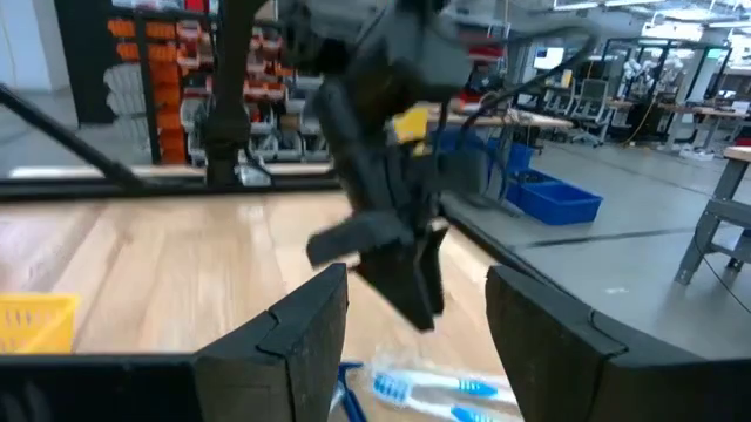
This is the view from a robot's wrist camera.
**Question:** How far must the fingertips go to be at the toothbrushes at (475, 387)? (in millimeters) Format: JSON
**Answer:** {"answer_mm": 256}

